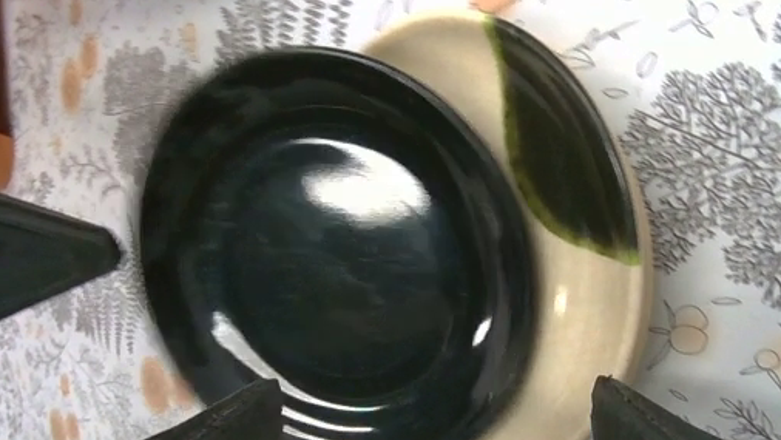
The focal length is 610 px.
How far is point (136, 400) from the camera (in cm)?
43.7
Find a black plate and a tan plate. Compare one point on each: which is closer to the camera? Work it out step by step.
Black plate: at (329, 216), depth ~ 20.7 cm
Tan plate: at (494, 73), depth ~ 16.6 cm
Comparison: 16.6 < 20.7
Answer: tan plate
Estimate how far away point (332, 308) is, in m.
0.216
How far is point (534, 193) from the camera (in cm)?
17.0
